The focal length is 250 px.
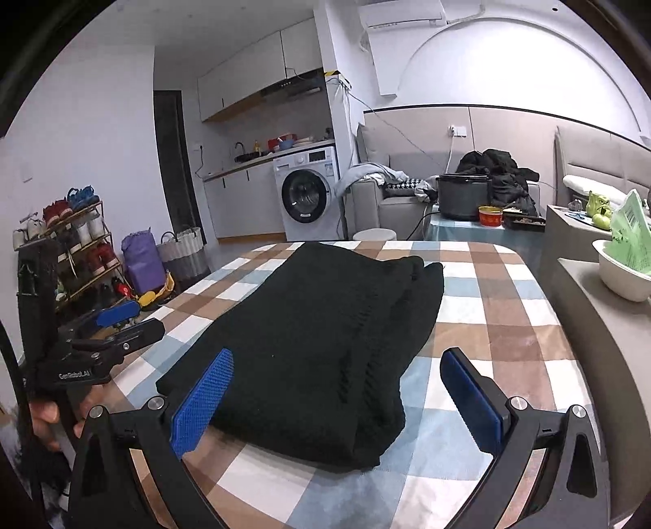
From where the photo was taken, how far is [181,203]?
2875 millimetres

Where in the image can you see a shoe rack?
(75, 258)

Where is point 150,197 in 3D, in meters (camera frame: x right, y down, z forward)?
(-1.724, -0.790, 1.758)

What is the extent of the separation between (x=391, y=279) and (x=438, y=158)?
256.7 cm

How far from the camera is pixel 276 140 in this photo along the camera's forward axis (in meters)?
2.751

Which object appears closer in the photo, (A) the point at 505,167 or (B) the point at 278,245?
(B) the point at 278,245

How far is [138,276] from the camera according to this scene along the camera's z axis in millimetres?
1393

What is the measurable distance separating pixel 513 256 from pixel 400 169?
2.378 meters

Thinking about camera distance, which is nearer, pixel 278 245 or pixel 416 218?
pixel 278 245

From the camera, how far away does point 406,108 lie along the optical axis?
7.399 feet

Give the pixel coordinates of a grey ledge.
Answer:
(590, 325)

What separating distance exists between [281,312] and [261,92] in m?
3.299

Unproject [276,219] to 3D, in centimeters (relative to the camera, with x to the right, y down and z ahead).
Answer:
(-71.1, -76.2, 293.4)

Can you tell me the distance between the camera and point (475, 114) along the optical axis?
2.008m

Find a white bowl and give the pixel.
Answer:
(622, 276)

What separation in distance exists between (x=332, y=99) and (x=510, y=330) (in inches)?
102.66

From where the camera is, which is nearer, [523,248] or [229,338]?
[229,338]

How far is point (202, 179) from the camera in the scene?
307.2 cm

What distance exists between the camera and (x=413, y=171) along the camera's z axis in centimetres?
242.8

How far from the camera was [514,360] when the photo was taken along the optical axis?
20.4 centimetres
